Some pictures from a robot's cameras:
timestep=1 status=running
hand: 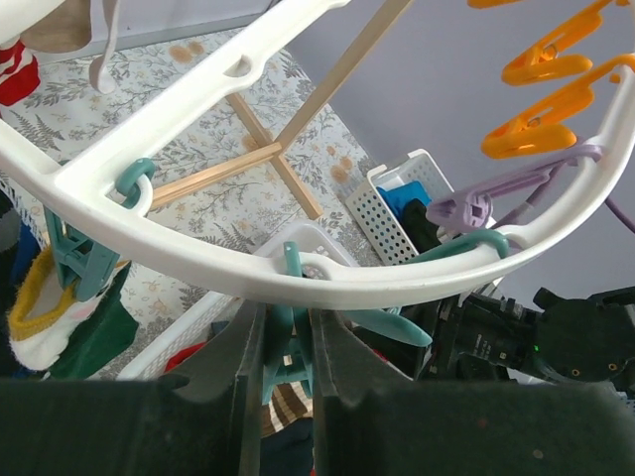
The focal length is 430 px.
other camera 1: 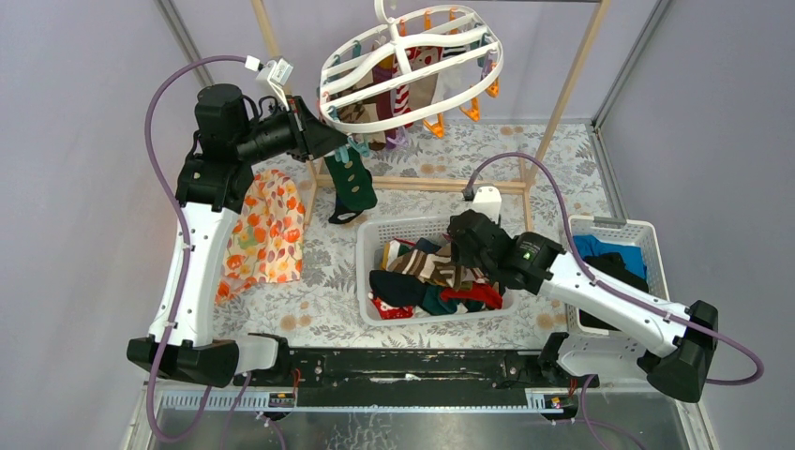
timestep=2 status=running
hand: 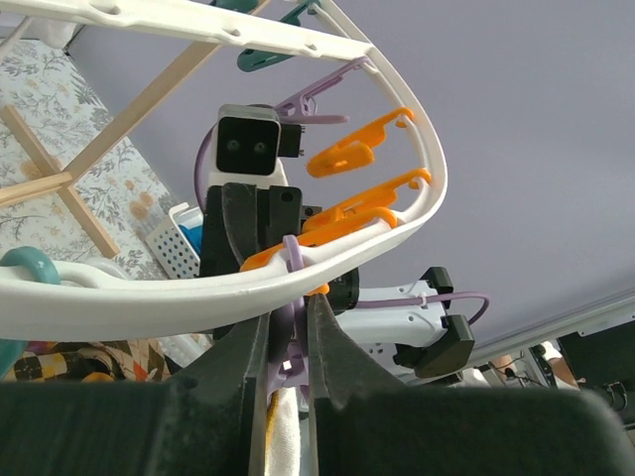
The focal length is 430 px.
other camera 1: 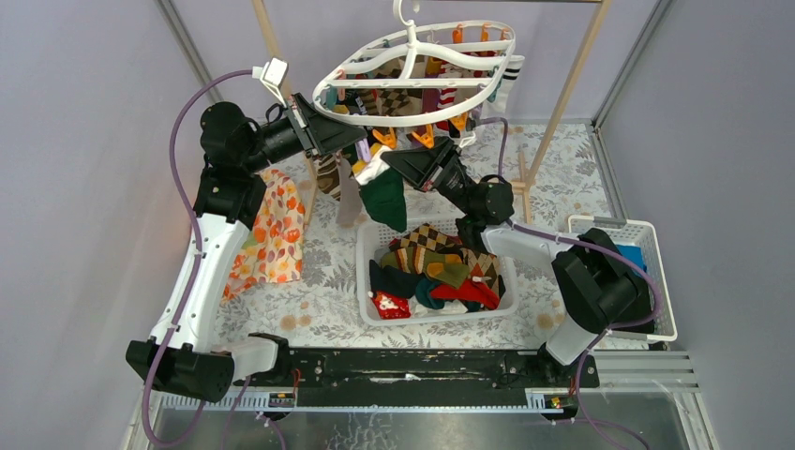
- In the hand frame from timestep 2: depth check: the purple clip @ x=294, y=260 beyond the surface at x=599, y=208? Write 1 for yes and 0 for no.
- 0
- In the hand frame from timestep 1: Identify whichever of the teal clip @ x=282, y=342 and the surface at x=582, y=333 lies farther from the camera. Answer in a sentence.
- Between the teal clip @ x=282, y=342 and the surface at x=582, y=333, the one lying at greater depth is the surface at x=582, y=333.
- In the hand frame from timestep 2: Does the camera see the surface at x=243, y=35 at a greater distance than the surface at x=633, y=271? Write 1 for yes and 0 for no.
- 0
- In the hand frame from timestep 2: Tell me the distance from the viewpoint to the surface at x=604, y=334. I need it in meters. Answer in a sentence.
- The estimated depth of the surface at x=604, y=334 from the camera is 1.002 meters.
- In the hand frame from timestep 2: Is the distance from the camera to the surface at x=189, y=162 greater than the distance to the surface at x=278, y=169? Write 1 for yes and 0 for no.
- 1
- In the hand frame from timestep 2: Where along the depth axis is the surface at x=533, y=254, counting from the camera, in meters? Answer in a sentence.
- From where the picture was taken, the surface at x=533, y=254 is about 0.828 meters away.
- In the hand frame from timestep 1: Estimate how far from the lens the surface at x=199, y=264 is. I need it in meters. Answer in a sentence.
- The distance from the camera to the surface at x=199, y=264 is 0.106 meters.
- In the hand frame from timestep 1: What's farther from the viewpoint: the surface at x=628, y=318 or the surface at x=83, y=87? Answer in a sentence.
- Of the surface at x=628, y=318 and the surface at x=83, y=87, the one sitting further away is the surface at x=83, y=87.
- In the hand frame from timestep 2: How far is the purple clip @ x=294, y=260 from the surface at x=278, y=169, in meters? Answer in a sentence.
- The straight-line distance between the purple clip @ x=294, y=260 and the surface at x=278, y=169 is 0.193 meters.
